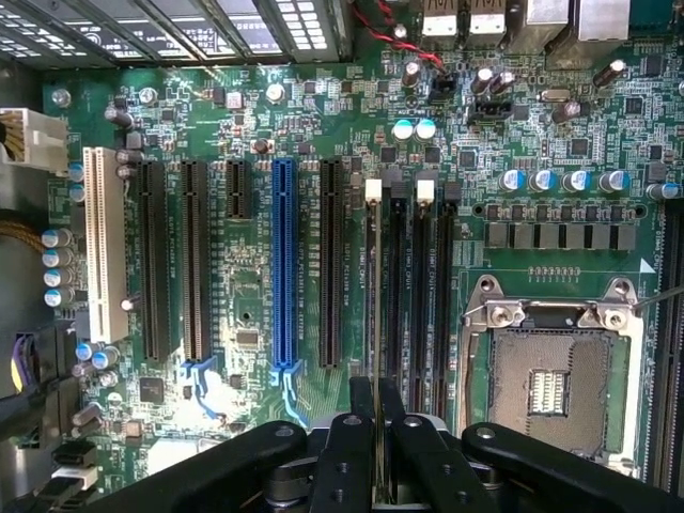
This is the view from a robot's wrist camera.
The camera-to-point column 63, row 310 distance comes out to 200 mm.
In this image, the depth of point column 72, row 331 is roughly 196 mm.
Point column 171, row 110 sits 188 mm from the camera.
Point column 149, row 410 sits 202 mm from the camera.
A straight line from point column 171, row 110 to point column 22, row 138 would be 59 mm long.
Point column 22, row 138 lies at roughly 169 mm from the camera.
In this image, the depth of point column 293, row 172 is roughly 182 mm.
